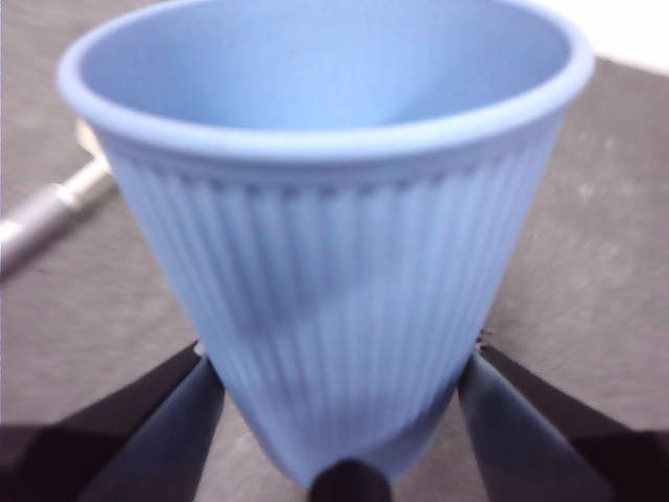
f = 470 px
Range to the spot at 67,392? Use millimetres. about 221 mm
Depth estimate for the spot at 563,359, please. Use millimetres. about 261 mm
Need depth of the ribbed blue plastic cup near 325,209 from the camera. Use millimetres. about 53 mm
